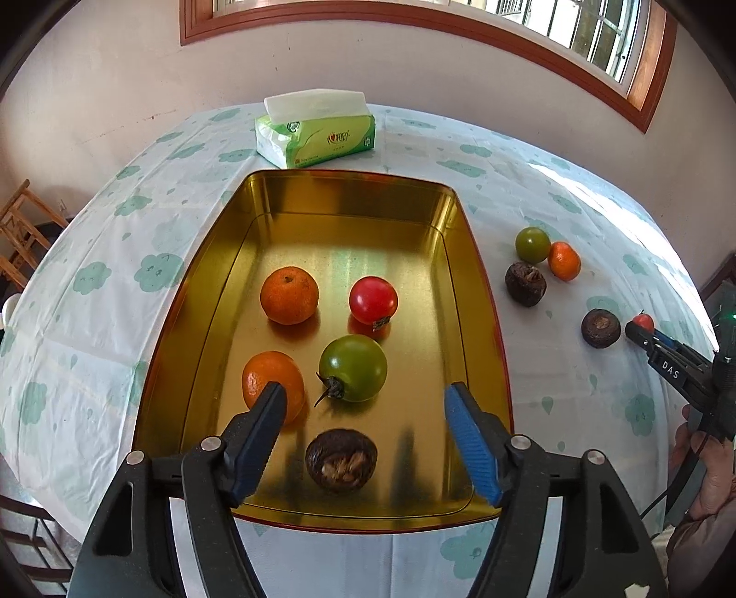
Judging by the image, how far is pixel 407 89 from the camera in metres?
0.597

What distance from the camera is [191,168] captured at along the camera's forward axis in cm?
30.2

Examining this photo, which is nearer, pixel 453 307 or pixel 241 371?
pixel 241 371

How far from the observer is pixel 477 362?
0.524 ft

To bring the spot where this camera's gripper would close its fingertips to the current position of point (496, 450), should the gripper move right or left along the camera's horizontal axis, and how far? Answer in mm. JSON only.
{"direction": "right", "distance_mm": 38}

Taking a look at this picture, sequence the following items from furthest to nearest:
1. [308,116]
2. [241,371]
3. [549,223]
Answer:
[549,223], [308,116], [241,371]

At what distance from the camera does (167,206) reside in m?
0.252

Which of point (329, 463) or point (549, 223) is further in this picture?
point (549, 223)

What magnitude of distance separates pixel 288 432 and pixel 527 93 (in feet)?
3.088

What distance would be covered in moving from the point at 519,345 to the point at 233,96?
96.6cm

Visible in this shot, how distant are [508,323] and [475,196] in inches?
7.05

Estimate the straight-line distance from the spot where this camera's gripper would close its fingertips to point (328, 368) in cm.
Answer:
2.3

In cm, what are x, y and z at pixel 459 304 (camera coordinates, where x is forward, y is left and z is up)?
(19.9, -6.8, 0.6)

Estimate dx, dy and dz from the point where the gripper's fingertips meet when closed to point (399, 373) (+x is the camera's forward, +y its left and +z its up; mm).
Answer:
(43, -21, -3)

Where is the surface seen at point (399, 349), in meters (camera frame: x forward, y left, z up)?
(0.183, -0.022, -0.024)

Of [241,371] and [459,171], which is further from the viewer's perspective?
[459,171]

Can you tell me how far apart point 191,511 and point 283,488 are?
98mm

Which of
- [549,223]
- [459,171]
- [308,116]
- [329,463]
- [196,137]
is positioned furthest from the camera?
[196,137]

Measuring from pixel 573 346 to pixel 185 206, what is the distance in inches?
16.18

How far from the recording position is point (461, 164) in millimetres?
350

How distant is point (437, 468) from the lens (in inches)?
5.59

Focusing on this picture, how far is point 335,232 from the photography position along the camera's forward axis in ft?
0.780

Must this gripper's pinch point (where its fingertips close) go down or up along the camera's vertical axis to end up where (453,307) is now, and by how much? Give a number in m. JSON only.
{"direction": "up", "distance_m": 0.039}

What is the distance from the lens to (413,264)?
0.741 feet

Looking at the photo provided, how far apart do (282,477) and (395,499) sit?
63 millimetres

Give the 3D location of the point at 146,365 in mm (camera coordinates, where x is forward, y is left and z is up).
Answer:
(154, 156, -38)

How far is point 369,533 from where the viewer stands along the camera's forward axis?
8.3 cm
